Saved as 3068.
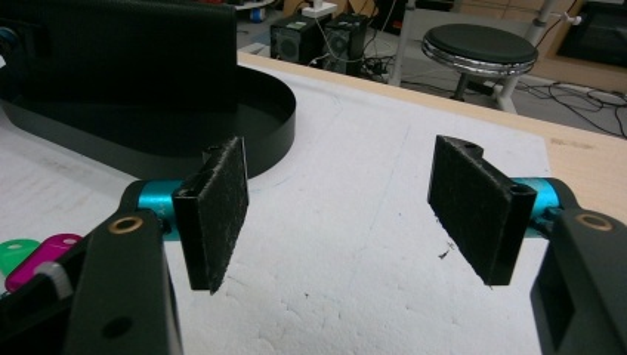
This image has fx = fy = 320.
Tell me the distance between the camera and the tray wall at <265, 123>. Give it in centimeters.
30.6 centimetres
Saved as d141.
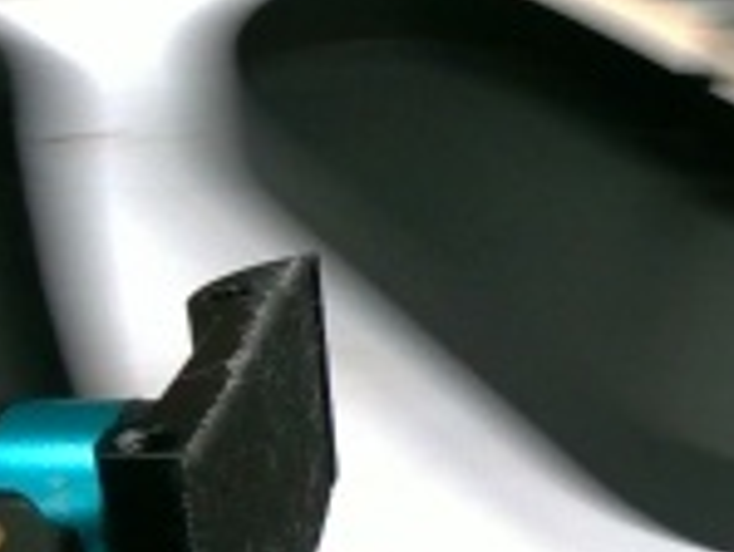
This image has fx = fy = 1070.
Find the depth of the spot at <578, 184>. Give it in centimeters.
37.0 centimetres
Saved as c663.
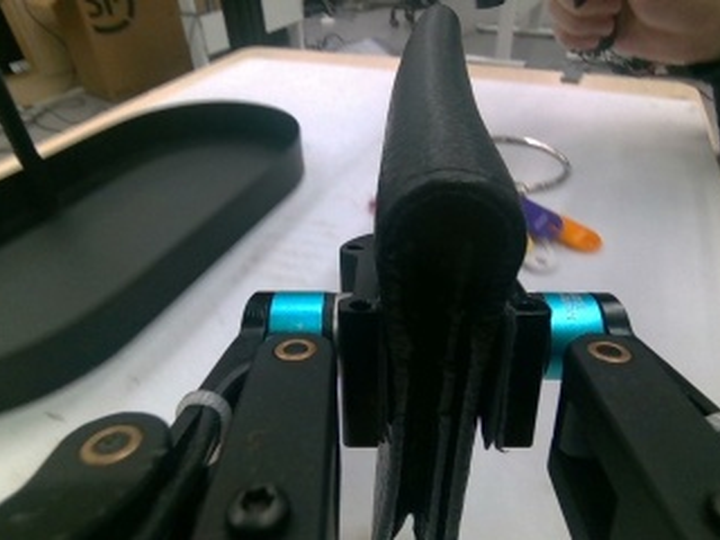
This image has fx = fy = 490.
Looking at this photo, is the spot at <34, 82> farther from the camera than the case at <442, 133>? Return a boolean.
True
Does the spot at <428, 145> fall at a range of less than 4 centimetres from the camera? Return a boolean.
False
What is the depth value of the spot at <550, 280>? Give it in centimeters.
25.4 centimetres
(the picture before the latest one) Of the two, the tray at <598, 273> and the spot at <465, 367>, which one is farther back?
The tray at <598, 273>
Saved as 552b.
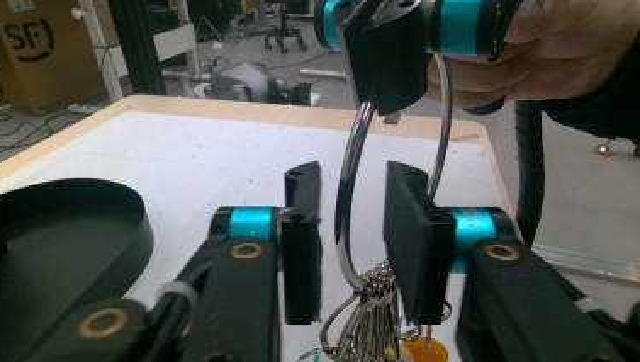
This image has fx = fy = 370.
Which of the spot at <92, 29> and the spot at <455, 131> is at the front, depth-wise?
The spot at <455, 131>
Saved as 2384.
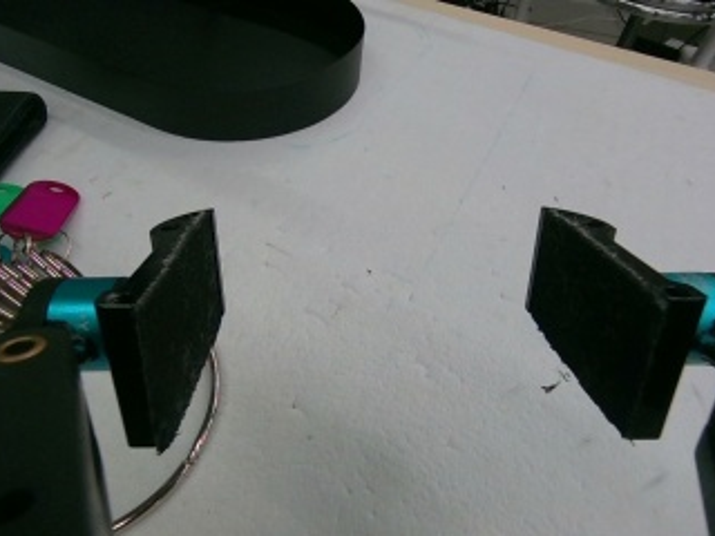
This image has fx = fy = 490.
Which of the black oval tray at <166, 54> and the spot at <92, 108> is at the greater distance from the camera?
The black oval tray at <166, 54>
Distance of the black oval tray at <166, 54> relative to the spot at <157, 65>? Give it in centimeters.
1.5 centimetres
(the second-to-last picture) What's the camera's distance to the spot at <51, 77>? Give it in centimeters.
211.0 centimetres
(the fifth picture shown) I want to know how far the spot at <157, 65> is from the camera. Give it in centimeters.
29.9 centimetres
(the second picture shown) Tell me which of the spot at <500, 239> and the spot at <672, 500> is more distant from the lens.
The spot at <500, 239>
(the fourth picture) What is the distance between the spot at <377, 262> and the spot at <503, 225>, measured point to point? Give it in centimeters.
20.3 centimetres
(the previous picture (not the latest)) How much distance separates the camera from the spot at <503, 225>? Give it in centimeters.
8.2 centimetres
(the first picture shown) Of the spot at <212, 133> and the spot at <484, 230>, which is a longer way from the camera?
The spot at <212, 133>
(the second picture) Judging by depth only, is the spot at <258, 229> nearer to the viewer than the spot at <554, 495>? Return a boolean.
False
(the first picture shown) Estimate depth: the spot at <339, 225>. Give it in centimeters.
21.6 centimetres
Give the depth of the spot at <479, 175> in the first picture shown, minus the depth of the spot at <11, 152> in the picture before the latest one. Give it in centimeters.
-168.9 centimetres
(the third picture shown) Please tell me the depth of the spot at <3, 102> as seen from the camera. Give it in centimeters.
28.9 centimetres
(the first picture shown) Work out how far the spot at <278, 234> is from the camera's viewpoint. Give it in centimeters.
20.7 centimetres
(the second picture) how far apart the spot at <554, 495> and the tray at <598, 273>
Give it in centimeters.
9.6 centimetres
